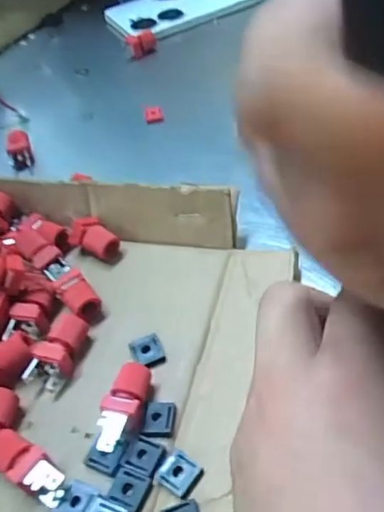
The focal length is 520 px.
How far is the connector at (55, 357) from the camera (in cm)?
22.7
